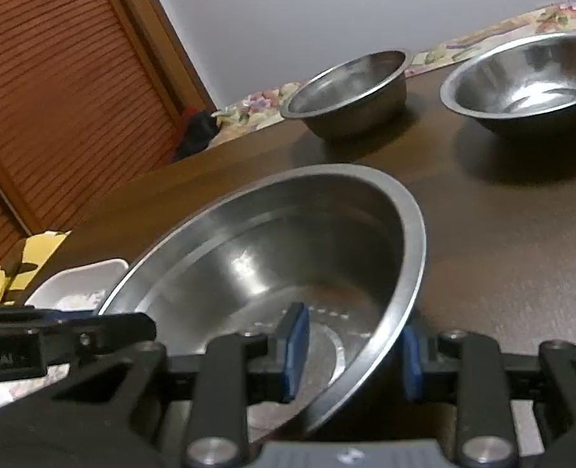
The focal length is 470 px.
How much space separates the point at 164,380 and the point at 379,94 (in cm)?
31.1

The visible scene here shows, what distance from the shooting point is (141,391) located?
0.259 ft

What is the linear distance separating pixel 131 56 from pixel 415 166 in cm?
136.4

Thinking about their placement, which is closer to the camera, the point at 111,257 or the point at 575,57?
the point at 575,57

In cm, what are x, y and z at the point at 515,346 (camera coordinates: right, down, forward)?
(8.9, 4.6, 16.7)

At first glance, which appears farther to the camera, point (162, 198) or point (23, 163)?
point (23, 163)

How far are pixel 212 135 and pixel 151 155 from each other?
0.207 m

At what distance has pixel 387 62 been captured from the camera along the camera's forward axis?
415 millimetres

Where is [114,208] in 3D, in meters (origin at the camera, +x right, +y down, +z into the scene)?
(-0.232, -0.031, 0.595)

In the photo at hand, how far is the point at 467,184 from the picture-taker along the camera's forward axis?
268mm

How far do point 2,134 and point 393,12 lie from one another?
1778mm

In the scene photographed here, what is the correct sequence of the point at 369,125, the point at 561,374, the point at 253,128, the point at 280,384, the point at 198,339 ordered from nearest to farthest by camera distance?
1. the point at 561,374
2. the point at 280,384
3. the point at 198,339
4. the point at 369,125
5. the point at 253,128

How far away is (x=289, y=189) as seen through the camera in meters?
0.214

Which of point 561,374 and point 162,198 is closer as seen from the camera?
point 561,374

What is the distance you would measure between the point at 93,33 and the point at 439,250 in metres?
1.389

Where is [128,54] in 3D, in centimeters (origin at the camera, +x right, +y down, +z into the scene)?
(-54.0, -57.5, 140.1)

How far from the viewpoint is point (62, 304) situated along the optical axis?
14.64 inches

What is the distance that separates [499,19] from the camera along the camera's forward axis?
184.9cm

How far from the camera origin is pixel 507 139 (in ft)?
0.892

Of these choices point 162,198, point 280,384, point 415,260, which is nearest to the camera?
point 280,384

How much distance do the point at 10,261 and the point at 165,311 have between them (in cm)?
84.4

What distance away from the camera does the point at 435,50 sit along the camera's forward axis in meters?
1.363

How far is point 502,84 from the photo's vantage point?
311 mm
